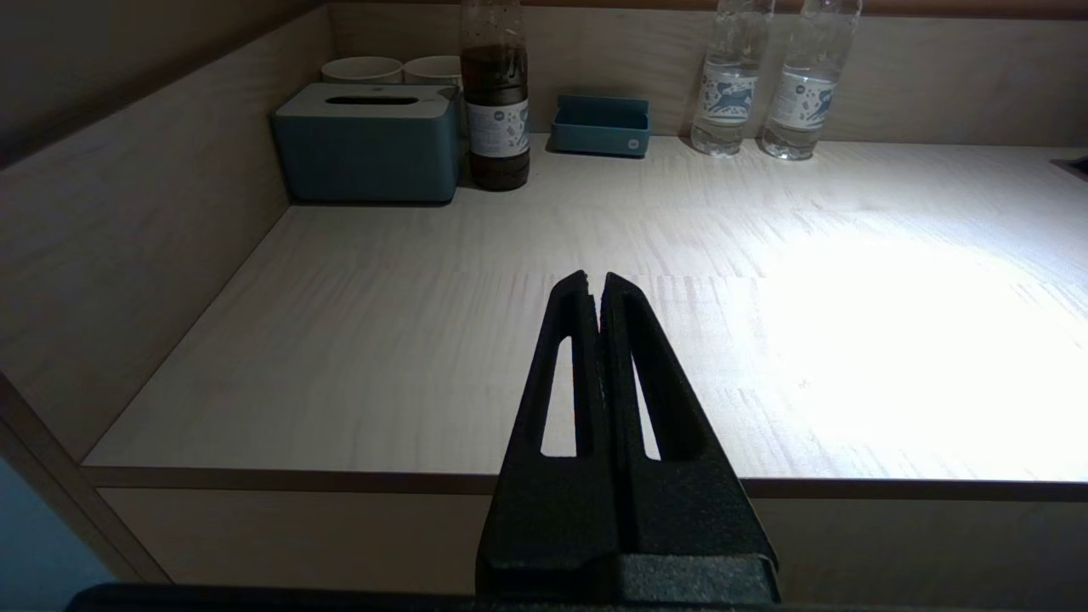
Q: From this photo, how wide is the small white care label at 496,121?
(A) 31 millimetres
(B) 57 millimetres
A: (B) 57 millimetres
